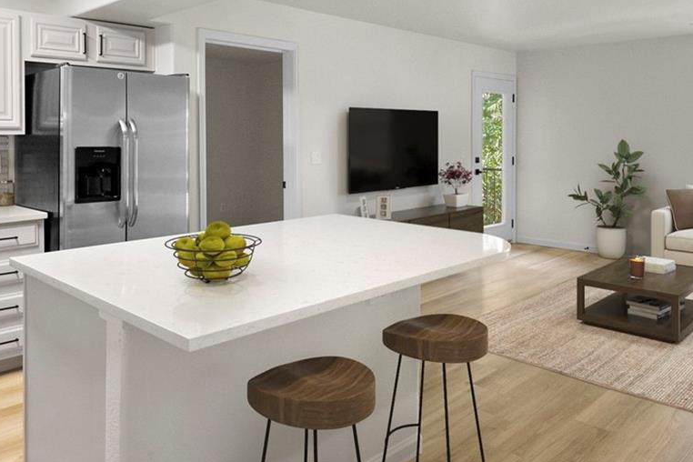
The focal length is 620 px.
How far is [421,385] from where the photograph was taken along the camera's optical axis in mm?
2723

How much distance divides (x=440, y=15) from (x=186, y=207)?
285 cm

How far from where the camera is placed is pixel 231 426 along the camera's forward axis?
206cm

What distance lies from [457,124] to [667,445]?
177 inches

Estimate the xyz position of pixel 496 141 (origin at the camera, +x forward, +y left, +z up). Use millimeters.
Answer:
(7656, -1810, 1138)

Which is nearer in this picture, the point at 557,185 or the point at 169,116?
the point at 169,116

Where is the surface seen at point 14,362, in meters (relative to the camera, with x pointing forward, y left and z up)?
(3.64, 1.95, -0.75)

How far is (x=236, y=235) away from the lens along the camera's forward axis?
211cm

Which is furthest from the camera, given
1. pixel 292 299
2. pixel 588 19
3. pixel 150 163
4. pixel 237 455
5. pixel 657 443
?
pixel 588 19

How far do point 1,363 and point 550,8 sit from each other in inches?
185

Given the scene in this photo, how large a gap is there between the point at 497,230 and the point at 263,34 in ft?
14.3

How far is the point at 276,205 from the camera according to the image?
665cm

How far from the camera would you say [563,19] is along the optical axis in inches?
217

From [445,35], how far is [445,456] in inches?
183

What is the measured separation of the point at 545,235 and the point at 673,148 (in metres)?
1.79

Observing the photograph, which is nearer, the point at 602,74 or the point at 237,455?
the point at 237,455

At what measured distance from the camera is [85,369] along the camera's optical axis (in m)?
1.93

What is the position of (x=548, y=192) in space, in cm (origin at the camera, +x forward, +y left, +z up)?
(775, -244, 52)

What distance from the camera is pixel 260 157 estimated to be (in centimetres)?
683

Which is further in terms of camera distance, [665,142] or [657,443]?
[665,142]

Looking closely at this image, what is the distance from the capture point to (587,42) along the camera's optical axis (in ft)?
22.7

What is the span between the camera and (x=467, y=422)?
314cm

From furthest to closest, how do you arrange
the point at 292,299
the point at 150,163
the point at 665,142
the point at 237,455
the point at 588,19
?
1. the point at 665,142
2. the point at 588,19
3. the point at 150,163
4. the point at 237,455
5. the point at 292,299
